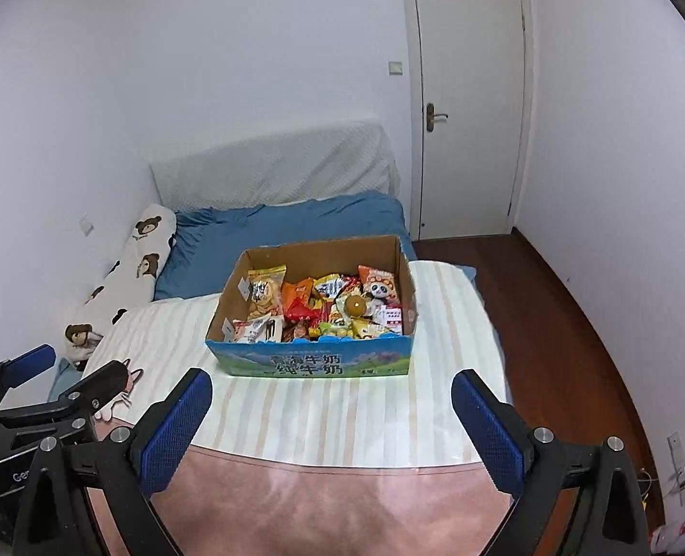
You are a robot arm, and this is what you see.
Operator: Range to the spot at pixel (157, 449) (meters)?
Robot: 0.064
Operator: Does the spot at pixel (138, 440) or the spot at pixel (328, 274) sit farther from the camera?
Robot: spot at pixel (328, 274)
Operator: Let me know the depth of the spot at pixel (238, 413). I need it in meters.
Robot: 0.493
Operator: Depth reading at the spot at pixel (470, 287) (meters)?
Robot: 0.679
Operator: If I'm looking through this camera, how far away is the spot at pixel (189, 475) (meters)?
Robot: 0.393
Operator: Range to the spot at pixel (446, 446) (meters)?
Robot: 0.405
